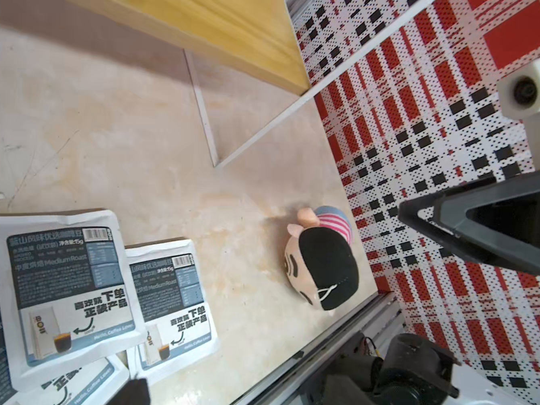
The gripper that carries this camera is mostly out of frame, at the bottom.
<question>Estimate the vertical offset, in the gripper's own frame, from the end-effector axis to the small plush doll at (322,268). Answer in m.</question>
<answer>down by 0.108 m</answer>
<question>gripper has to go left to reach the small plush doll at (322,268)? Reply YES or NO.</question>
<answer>NO</answer>
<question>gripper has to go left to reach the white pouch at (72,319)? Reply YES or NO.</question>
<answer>YES</answer>
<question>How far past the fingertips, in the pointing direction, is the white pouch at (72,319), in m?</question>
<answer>0.106 m</answer>
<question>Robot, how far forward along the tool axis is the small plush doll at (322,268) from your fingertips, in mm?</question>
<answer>241 mm</answer>
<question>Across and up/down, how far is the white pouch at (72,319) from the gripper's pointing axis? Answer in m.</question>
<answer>left by 0.132 m; down by 0.065 m</answer>
